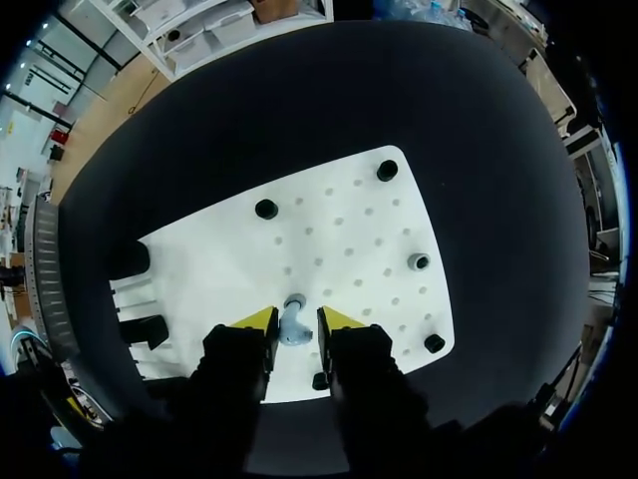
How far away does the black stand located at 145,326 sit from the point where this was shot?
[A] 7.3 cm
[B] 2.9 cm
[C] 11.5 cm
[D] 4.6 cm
[C]

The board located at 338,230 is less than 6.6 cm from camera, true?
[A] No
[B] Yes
[A]

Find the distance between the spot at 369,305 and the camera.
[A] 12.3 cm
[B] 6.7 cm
[A]

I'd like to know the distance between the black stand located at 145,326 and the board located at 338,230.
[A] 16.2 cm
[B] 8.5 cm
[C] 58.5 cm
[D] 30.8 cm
[A]

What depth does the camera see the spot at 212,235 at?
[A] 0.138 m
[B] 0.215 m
[A]

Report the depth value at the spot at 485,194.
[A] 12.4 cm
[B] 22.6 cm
[A]

